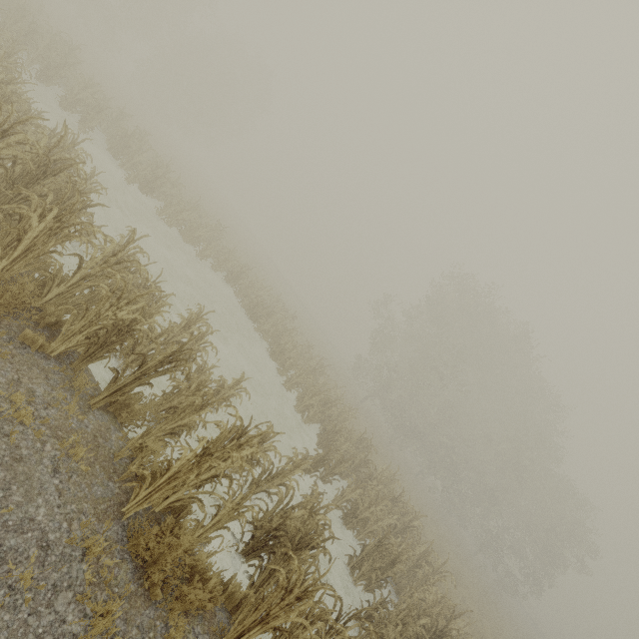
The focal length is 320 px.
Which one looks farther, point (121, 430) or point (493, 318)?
point (493, 318)

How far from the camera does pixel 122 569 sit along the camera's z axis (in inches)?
148

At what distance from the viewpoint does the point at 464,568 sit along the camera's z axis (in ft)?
75.7

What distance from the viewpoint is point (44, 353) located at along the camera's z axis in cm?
477

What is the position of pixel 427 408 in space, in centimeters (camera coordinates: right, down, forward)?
(1064, 878, 3138)

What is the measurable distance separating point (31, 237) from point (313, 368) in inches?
567

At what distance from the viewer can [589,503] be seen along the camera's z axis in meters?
28.4

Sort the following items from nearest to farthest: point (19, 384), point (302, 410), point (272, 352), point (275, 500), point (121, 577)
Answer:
point (121, 577) → point (19, 384) → point (275, 500) → point (302, 410) → point (272, 352)

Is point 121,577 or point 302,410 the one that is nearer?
point 121,577

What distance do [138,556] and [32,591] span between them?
3.94ft

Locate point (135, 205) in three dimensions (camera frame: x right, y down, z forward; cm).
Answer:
(-882, -548, 1530)

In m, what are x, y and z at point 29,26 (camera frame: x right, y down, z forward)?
(-11.75, -11.87, 12.95)

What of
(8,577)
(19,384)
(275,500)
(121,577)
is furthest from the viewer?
(275,500)

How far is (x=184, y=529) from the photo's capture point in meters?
4.39

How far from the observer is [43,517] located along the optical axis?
3426 mm

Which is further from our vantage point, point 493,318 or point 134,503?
point 493,318

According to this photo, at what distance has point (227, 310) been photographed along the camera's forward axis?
1755 cm

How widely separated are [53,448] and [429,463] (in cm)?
3222

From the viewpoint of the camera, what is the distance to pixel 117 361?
6500mm

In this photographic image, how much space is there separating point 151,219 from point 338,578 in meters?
16.7

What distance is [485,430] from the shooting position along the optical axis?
31.2 metres

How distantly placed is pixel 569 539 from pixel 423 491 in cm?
1155
